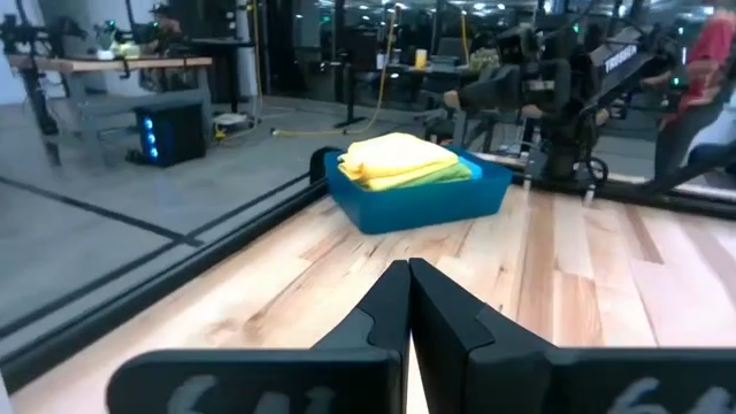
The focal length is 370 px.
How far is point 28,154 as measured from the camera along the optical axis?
3.194m

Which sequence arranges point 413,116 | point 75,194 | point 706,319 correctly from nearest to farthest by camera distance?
1. point 706,319
2. point 75,194
3. point 413,116

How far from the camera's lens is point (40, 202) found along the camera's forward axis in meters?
2.372

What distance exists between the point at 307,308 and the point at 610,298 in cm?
32.4

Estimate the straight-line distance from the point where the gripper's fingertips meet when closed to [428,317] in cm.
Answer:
2.9

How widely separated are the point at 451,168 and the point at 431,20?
3.761 meters

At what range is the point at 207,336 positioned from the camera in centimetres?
32.7

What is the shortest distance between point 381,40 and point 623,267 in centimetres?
388.8

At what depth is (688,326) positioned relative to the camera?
36.5cm

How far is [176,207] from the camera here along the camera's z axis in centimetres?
239.3

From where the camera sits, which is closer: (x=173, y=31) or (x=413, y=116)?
(x=173, y=31)

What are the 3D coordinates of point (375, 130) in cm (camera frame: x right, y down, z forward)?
(4.6, -91.6, 423.4)

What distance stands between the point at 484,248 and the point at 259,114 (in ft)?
15.209

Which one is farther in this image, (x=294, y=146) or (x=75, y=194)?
(x=294, y=146)

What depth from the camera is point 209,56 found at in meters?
3.554

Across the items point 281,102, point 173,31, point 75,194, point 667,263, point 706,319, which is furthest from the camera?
point 281,102

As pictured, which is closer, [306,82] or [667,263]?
[667,263]

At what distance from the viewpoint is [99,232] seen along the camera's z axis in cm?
205.4

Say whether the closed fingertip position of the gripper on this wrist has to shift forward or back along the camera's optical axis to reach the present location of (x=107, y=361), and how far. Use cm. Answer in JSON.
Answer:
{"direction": "forward", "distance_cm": 18.8}

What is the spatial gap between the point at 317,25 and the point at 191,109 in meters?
2.072

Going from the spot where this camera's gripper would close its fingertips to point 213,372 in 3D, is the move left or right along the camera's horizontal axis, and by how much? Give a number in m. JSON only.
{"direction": "left", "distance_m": 0.025}

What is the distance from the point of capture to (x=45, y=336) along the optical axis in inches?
11.78

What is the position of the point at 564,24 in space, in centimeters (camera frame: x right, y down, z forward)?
(28.3, -27.4, 54.1)

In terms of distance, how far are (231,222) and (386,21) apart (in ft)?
9.248

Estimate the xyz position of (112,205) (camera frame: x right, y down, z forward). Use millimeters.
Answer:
(-1677, -39, 2387)

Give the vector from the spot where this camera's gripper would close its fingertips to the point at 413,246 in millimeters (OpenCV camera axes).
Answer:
(45, 27, 377)

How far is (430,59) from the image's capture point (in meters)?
3.812
